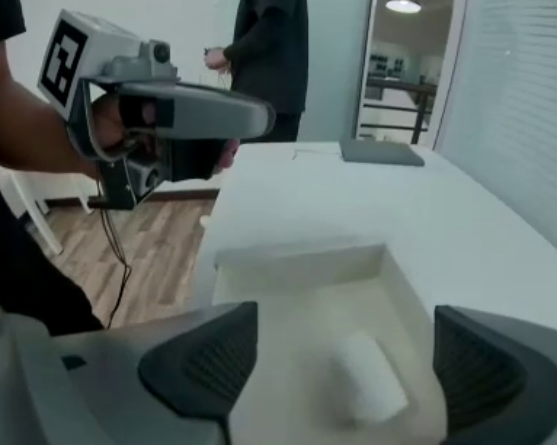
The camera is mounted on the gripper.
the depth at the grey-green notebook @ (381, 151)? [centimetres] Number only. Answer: 50.8
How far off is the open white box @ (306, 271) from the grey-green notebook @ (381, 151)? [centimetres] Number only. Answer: 44.6
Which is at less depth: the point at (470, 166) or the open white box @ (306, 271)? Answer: open white box @ (306, 271)
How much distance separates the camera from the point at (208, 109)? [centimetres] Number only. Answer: 11.9
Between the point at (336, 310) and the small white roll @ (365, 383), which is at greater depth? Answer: point at (336, 310)
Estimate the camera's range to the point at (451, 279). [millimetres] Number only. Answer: 210
